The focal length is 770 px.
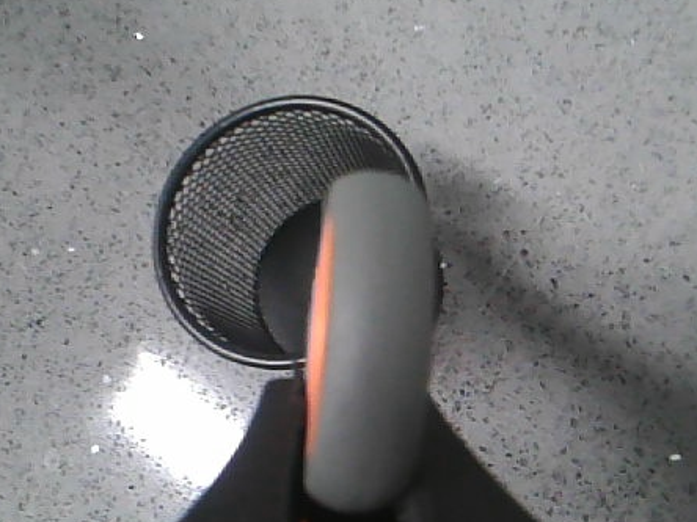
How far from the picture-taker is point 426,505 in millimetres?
78

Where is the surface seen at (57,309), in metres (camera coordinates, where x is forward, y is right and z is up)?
(0.354, -0.133, -0.022)

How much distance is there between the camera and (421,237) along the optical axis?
0.078 m

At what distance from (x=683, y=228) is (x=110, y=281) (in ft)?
0.813

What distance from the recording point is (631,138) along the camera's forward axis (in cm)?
32.4

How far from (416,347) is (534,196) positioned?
26.4 cm

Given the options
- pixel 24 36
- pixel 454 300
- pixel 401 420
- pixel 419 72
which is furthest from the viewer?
pixel 24 36

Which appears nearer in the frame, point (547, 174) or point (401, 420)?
point (401, 420)

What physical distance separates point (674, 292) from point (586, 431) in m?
0.065

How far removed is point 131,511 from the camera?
12.80 inches

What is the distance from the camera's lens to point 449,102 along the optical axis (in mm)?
343

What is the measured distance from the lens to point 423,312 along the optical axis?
7.5 centimetres

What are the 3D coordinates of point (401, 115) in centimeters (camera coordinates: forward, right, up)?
(34.6, 2.4, 6.6)

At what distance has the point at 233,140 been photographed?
0.260 meters

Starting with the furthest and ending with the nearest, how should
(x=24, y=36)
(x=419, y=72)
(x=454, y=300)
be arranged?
(x=24, y=36) → (x=419, y=72) → (x=454, y=300)

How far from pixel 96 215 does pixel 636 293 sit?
0.242 m

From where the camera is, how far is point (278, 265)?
0.337m

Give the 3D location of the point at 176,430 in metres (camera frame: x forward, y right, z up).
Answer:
(0.330, -0.073, -0.072)

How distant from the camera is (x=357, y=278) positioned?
0.244 ft

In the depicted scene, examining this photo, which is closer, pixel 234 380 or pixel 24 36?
pixel 234 380

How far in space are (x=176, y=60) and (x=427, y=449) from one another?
0.322 meters

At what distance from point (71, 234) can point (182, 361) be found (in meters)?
0.085
